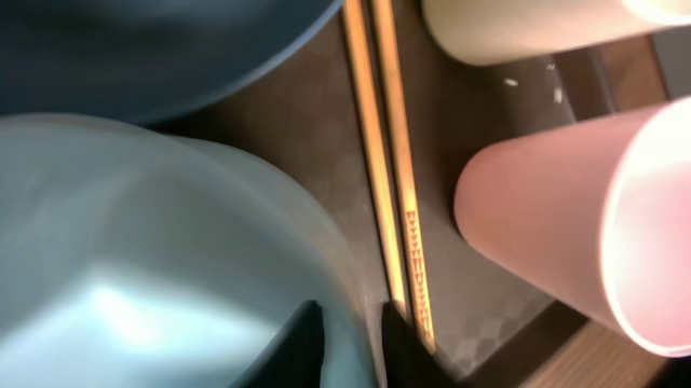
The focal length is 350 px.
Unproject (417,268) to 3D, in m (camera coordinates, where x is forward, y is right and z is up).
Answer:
(0.164, 0.032, -0.035)

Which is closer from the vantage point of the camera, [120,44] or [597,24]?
[597,24]

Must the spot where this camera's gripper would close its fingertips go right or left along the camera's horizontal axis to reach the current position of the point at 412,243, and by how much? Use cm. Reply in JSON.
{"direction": "right", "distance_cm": 3.1}

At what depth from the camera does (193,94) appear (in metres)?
0.096

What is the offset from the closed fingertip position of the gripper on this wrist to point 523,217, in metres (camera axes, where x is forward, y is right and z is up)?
(0.027, 0.062, 0.026)

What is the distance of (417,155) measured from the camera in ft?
0.538

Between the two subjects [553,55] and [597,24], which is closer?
[597,24]

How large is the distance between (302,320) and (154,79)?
0.092 meters

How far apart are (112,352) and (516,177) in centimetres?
15.0

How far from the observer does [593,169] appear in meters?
0.099

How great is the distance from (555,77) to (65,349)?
0.784 feet

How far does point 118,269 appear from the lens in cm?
10.8

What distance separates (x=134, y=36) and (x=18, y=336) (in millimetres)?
102

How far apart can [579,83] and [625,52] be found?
0.046m

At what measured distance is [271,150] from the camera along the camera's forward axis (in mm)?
143

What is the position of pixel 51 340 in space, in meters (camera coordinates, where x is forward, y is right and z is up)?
(0.103, -0.088, -0.043)

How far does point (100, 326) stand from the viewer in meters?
0.109

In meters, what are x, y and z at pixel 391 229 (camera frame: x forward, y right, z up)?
(0.161, 0.020, -0.016)

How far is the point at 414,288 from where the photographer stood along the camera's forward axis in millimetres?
165

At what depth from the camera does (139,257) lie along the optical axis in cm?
10.9

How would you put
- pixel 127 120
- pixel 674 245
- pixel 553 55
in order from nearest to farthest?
pixel 127 120 → pixel 674 245 → pixel 553 55

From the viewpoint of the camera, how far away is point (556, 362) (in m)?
0.205

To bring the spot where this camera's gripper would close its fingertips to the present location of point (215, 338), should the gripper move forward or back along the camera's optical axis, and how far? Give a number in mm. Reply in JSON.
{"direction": "forward", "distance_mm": 24}

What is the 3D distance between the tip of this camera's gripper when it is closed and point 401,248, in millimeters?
75

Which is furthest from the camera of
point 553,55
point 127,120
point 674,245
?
point 553,55

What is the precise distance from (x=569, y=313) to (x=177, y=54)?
0.787ft

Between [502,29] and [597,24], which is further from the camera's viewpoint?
[502,29]
